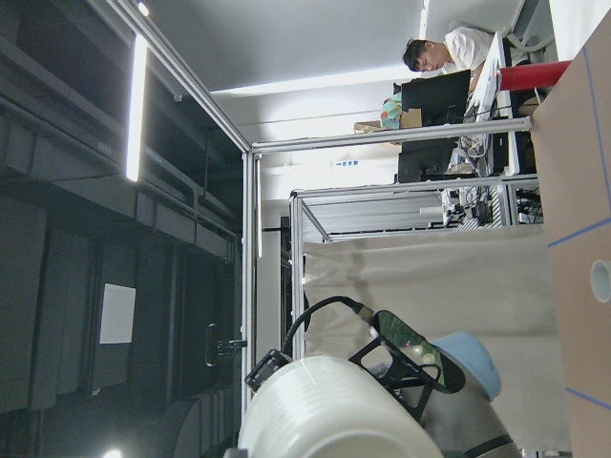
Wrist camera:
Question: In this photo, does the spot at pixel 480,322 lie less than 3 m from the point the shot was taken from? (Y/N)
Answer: Y

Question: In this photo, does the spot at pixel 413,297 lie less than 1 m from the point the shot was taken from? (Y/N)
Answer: N

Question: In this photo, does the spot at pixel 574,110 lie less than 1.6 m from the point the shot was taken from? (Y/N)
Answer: Y

